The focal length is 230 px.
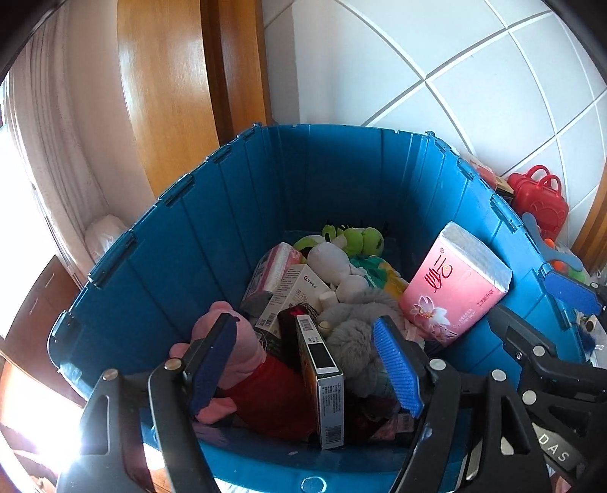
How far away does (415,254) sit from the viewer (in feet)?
1.261

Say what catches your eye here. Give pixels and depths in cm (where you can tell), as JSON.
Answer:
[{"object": "grey plush", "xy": [357, 334], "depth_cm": 19.8}, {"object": "pink tissue pack", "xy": [455, 284], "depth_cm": 18.1}, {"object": "pink plush pig", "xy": [243, 353]}, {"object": "green plush", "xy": [353, 239], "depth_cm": 39.0}, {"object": "blue crate", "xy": [334, 178], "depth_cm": 45.0}]

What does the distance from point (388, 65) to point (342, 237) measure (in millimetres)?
474

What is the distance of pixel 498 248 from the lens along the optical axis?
0.576ft

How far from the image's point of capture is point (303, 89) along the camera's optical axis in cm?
47.9

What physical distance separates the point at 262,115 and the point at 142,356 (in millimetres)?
498

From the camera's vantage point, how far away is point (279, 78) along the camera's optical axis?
0.458 metres

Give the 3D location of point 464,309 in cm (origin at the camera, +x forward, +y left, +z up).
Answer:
(18.3, -15.6, -5.3)

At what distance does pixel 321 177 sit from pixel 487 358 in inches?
16.34

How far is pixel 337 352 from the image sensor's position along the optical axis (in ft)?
0.638

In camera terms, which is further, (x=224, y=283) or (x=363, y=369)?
(x=224, y=283)

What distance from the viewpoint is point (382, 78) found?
0.444 metres

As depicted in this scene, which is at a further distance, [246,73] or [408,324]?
[246,73]

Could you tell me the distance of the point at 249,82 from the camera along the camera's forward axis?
39.6 centimetres

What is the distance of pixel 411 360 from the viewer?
0.075 metres

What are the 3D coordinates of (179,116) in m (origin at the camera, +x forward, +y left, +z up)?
(0.391, 0.268, 0.301)

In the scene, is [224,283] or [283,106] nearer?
[224,283]

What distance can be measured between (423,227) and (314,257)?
19.6 cm
